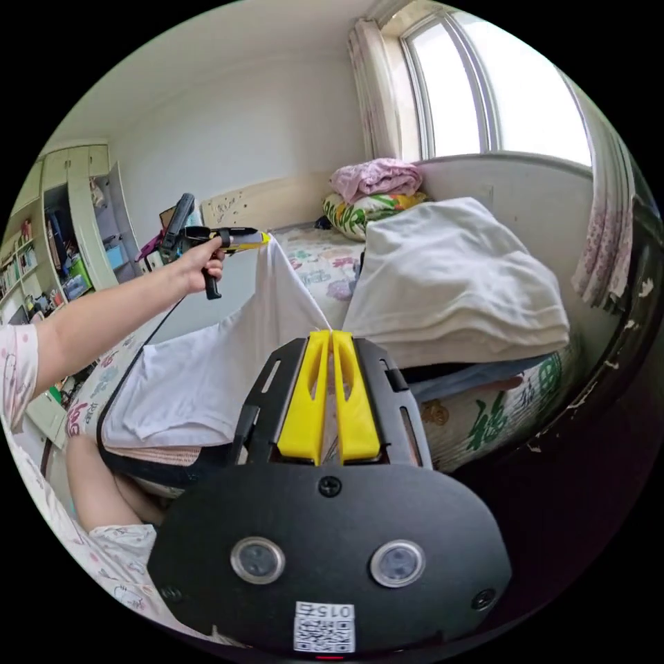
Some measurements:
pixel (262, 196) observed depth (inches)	72.5
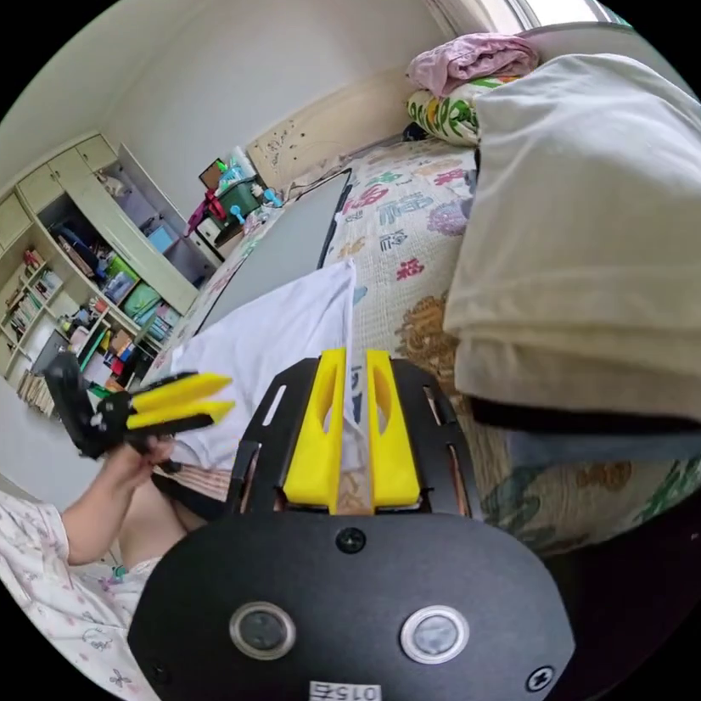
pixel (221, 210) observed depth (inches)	74.3
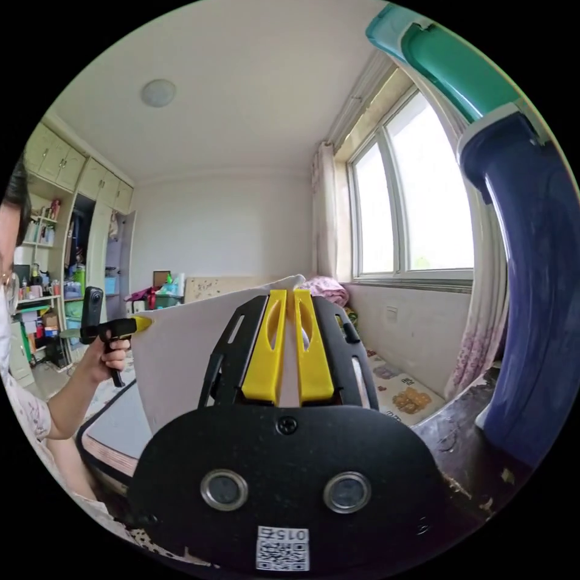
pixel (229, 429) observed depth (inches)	1.6
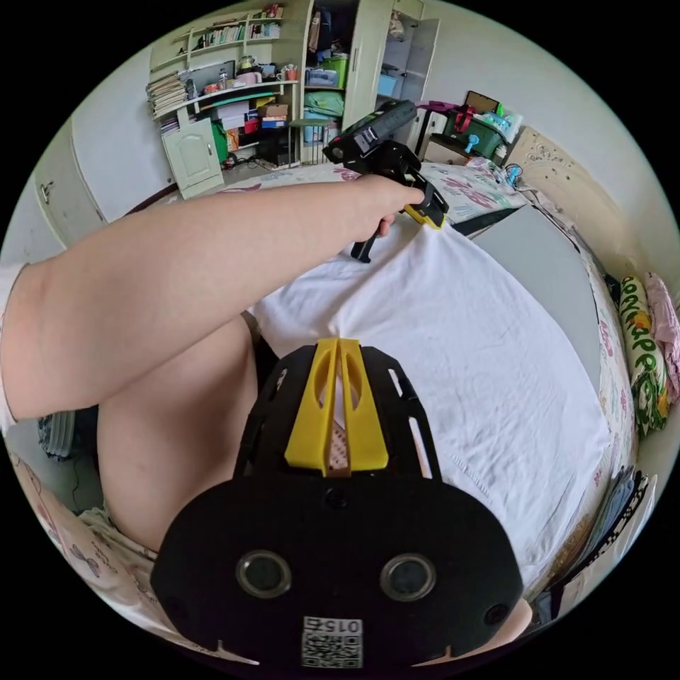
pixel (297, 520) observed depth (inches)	1.6
